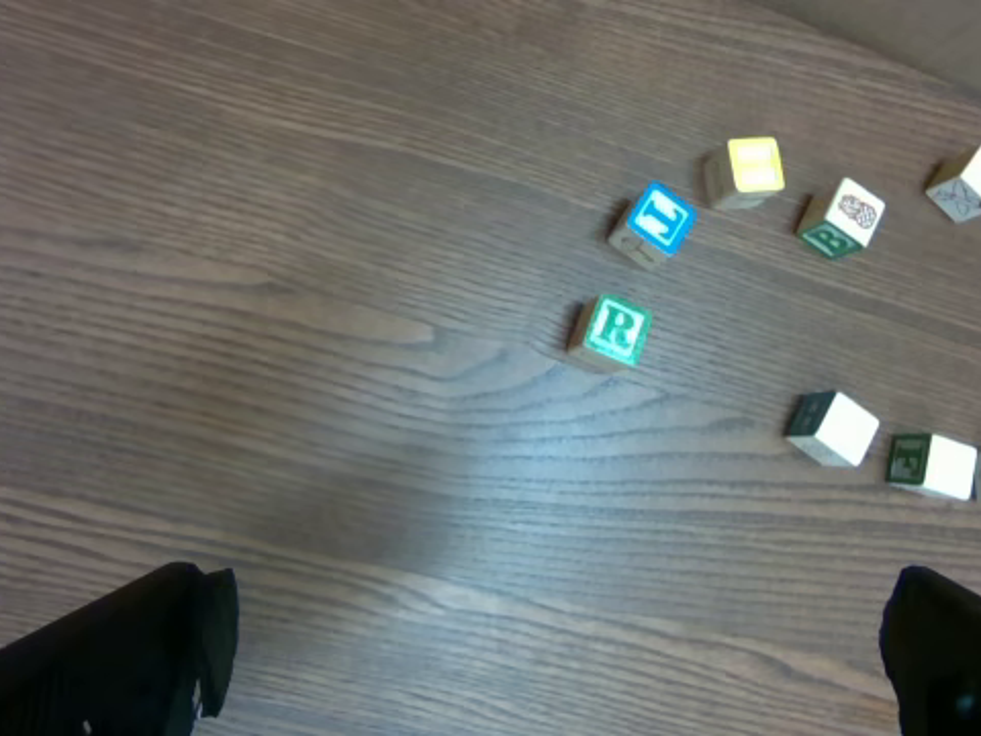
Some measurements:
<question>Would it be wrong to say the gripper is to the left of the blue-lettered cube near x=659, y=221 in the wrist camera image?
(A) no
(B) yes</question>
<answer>A</answer>
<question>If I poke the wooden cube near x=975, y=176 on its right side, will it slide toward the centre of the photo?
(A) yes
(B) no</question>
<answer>A</answer>
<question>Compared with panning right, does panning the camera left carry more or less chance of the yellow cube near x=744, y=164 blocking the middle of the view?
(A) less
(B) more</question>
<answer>A</answer>
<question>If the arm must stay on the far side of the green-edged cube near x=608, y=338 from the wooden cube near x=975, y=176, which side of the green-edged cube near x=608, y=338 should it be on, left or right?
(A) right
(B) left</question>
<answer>B</answer>
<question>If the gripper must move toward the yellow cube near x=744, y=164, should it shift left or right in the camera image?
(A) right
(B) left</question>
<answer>A</answer>
